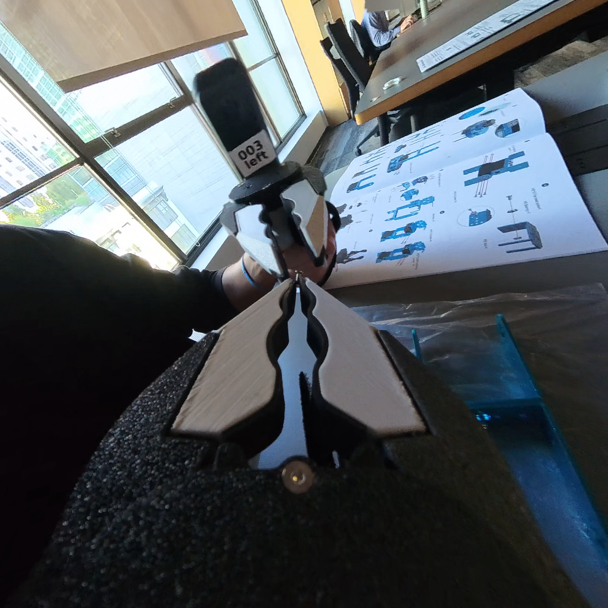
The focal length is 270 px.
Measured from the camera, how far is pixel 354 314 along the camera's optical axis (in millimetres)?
104

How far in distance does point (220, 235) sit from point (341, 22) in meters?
1.490

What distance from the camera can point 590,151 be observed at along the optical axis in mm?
265

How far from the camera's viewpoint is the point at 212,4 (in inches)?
93.67

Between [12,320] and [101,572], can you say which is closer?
[101,572]

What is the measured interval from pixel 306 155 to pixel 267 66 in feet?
4.275

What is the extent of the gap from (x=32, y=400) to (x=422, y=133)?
675mm

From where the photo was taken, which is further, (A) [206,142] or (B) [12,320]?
(A) [206,142]

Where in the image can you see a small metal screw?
(297, 273)

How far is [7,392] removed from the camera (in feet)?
0.782

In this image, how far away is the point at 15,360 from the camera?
25.1 centimetres

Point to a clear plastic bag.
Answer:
[498, 309]

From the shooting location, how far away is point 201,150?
7.826 feet

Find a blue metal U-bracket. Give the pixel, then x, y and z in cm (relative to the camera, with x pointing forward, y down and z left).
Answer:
(538, 456), at (13.9, 8.0, -12.3)

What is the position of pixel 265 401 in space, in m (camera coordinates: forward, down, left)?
(0.070, 0.026, 0.010)

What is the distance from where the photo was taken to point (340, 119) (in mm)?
4181

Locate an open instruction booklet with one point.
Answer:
(464, 213)

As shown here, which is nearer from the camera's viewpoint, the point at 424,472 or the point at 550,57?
the point at 424,472

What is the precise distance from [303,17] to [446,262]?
482.6 centimetres

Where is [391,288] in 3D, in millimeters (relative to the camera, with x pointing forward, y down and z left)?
(272, -16, -90)

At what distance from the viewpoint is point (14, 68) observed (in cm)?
133.5
